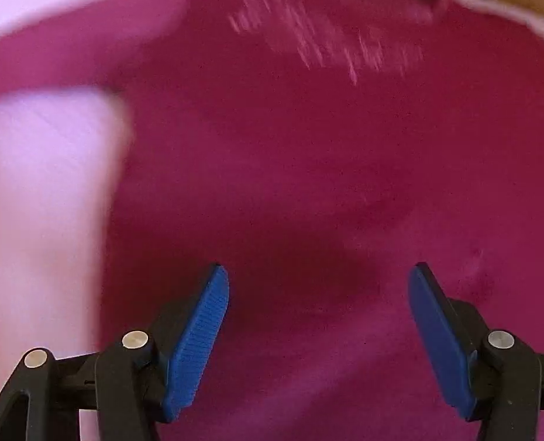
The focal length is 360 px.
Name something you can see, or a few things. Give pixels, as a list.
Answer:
- maroon garment (321,170)

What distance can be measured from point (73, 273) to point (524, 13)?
2.287ft

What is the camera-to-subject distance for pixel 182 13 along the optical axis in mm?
223

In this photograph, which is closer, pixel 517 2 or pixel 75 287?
pixel 75 287

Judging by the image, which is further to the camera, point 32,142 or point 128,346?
point 32,142

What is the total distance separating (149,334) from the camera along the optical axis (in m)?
0.082

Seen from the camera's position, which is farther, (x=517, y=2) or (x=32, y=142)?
(x=517, y=2)

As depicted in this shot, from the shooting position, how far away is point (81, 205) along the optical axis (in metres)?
0.169

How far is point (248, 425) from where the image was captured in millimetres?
124

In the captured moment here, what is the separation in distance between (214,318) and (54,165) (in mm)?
142

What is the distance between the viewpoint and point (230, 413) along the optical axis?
125 millimetres

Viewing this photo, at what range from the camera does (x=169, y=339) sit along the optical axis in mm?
83

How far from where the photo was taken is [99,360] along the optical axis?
0.072 meters

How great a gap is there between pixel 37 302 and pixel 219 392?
0.094 metres

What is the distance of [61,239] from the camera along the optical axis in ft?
0.521

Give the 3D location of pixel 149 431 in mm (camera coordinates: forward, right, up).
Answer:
(56, -24, -39)

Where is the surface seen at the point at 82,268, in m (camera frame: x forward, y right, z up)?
(0.153, -0.090, -0.024)

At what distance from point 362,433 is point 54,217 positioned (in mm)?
176
